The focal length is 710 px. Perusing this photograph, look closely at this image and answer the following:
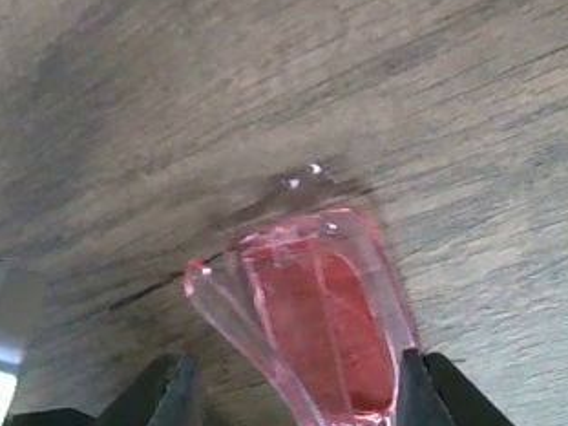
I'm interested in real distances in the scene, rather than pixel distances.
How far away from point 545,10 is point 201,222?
4.36 inches

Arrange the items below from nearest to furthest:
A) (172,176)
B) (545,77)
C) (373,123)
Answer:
1. (545,77)
2. (373,123)
3. (172,176)

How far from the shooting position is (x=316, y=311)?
0.660 feet

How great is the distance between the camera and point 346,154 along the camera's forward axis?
18.5 centimetres

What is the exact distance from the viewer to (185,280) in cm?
21.8

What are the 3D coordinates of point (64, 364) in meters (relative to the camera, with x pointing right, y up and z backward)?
(-0.076, -0.052, -0.254)

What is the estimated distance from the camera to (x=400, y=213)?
0.603 ft

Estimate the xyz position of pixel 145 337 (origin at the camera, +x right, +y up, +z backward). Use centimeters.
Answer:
(-4.4, -3.9, -23.4)

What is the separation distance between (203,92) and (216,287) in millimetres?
58

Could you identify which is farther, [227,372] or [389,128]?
[227,372]

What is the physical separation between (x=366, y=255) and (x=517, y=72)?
0.202 ft

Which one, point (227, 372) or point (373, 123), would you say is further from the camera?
point (227, 372)

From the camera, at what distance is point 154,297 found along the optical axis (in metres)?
0.227

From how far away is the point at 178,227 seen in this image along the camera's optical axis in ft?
0.706

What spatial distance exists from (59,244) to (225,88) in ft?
0.279

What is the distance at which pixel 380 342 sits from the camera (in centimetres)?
19.6

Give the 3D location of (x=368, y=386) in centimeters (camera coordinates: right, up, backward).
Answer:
(2.3, -4.7, -20.1)

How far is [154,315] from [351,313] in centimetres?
6.8

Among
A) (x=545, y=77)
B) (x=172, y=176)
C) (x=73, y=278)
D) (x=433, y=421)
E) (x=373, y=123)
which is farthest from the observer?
(x=73, y=278)

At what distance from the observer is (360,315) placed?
196mm

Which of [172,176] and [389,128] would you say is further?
[172,176]

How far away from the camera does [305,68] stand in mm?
182

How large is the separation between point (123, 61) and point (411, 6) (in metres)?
0.087
